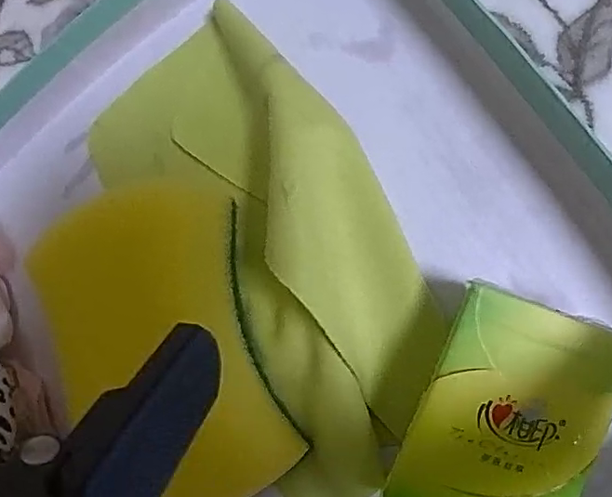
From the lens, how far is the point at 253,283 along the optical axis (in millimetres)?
173

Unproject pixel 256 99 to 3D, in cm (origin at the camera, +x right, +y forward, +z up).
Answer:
(-1.8, 18.5, 4.8)

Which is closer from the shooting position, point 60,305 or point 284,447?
point 284,447

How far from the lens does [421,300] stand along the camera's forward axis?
15.9 cm

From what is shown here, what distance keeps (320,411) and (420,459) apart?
0.117 ft

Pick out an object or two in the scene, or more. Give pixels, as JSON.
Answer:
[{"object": "box", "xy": [536, 65]}]

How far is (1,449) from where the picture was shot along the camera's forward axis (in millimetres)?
161

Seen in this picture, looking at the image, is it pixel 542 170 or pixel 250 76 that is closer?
pixel 542 170

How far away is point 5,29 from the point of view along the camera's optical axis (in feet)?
0.85

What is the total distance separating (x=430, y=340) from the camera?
0.16m

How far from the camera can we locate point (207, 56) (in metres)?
0.20

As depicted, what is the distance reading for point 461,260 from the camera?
0.16 m

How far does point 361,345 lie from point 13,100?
17.0 cm

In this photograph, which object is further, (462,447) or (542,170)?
(542,170)

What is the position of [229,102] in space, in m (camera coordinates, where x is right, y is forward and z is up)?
(-0.028, 0.194, 0.049)

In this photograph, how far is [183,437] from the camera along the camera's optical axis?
0.10 metres

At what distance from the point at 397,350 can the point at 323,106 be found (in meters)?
0.07

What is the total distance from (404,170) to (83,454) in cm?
12.6
